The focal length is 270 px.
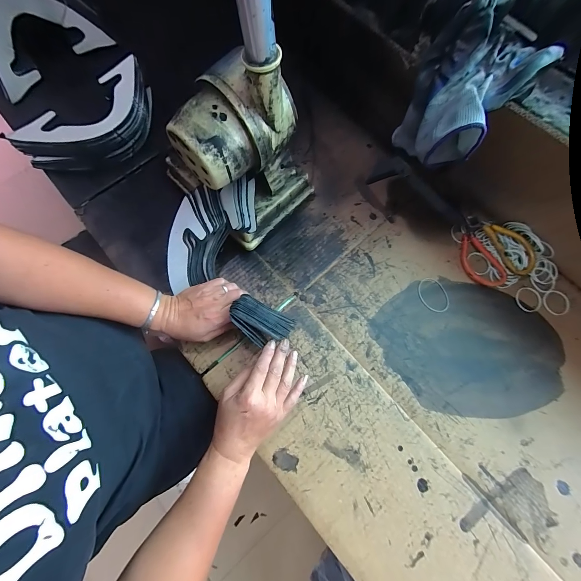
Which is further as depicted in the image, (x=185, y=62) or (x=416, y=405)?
(x=185, y=62)

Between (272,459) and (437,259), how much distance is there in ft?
1.368

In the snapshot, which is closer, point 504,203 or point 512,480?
point 512,480

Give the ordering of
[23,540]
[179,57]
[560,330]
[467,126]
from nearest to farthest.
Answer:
1. [23,540]
2. [467,126]
3. [560,330]
4. [179,57]

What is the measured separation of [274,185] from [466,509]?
539 mm

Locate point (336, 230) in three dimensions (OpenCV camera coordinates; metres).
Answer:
(0.083, -0.108, 0.489)

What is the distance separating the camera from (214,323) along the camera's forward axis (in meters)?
0.383

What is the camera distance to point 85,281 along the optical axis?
0.327m

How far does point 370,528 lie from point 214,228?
46.7cm

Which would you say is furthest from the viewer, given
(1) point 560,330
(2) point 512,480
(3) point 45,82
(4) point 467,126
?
(3) point 45,82

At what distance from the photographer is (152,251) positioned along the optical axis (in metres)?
0.480

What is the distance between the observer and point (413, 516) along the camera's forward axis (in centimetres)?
36.7

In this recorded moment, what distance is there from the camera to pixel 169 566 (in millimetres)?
271

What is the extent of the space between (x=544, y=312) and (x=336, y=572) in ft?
3.388

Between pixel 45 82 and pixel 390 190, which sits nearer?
pixel 390 190

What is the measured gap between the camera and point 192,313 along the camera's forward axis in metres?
0.383

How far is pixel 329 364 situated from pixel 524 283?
0.365 metres

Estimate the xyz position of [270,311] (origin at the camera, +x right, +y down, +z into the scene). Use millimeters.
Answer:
(-29, 30, 391)

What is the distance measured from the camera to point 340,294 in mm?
455

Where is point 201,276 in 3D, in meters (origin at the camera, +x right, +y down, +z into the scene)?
(-0.145, -0.023, 0.440)

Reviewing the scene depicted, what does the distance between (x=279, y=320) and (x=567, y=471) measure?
0.462 meters

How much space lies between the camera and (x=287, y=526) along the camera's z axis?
973mm

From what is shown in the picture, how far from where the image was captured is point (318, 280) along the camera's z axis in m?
0.461
